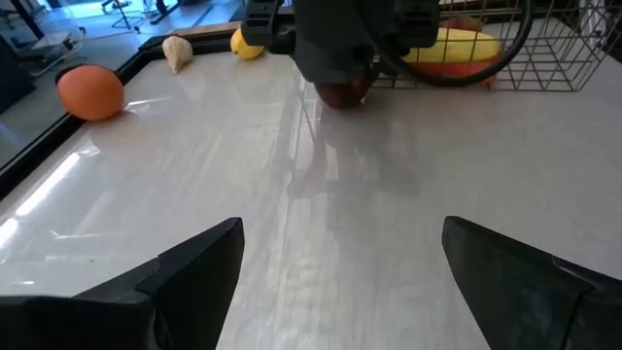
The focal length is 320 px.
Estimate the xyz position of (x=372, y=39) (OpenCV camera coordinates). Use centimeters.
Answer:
(3.7, -8.7, 19.8)

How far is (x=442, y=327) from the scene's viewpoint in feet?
0.636

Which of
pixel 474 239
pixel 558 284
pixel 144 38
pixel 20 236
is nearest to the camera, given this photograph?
pixel 558 284

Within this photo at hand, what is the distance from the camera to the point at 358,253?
0.240 m

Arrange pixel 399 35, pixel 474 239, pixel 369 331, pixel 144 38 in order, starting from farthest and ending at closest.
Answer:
pixel 144 38 → pixel 399 35 → pixel 369 331 → pixel 474 239

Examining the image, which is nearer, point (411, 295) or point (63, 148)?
point (411, 295)

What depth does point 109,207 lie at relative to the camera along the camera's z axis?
1.032 feet

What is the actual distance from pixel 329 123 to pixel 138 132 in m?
0.255

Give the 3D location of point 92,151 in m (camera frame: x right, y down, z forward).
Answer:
(-0.281, -0.034, 0.396)

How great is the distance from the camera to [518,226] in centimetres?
23.8

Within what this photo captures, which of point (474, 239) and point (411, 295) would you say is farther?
point (411, 295)

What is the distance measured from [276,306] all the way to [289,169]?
0.141 meters

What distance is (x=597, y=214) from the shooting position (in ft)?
0.773

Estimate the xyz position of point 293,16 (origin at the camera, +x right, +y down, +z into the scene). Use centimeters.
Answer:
(-2.0, -15.5, 30.0)

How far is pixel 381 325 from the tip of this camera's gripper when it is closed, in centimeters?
12.2

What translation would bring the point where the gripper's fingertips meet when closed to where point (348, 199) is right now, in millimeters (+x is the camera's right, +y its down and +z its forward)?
(20, 0, 170)

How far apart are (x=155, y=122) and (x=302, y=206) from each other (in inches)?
10.72

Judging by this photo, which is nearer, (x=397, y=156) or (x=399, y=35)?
(x=399, y=35)

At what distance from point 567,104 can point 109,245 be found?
0.479 meters

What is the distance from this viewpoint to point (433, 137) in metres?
0.325

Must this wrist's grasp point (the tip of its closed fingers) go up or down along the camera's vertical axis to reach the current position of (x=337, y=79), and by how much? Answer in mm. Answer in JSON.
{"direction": "up", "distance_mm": 101}

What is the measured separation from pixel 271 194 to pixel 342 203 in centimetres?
6.8

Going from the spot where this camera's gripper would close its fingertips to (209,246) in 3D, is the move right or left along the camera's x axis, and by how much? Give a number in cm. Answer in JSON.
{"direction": "left", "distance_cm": 3.7}

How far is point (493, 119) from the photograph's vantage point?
0.335 meters

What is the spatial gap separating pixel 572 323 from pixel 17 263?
1.263ft

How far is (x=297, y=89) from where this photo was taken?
17.18 inches

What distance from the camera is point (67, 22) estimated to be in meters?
3.658
